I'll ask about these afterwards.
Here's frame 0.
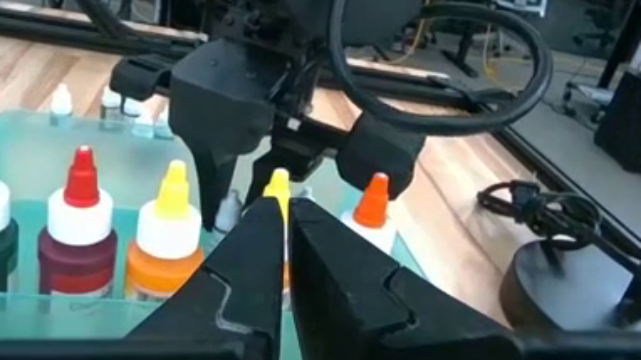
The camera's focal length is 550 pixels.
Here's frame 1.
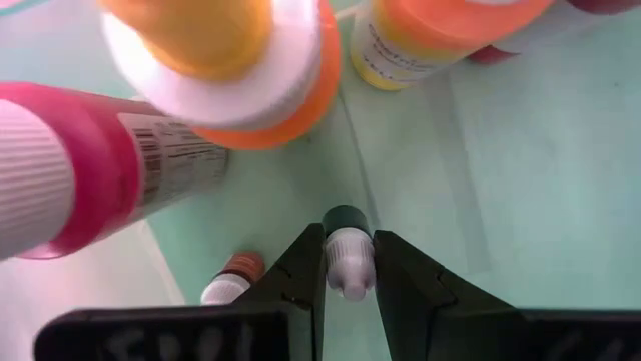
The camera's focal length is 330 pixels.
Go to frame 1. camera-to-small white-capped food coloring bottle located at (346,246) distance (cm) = 9.1
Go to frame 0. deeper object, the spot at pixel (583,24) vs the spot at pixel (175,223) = spot at pixel (583,24)
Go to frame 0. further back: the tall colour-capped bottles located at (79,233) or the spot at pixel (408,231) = spot at pixel (408,231)
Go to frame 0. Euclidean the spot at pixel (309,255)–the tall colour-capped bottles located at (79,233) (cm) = 16.5
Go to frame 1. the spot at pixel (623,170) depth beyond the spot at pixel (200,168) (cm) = 3.3
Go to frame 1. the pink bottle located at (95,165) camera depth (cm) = 5.9
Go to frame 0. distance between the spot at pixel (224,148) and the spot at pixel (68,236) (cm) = 8.0
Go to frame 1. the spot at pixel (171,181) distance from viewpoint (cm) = 8.6
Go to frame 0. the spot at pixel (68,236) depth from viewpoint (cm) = 21.8
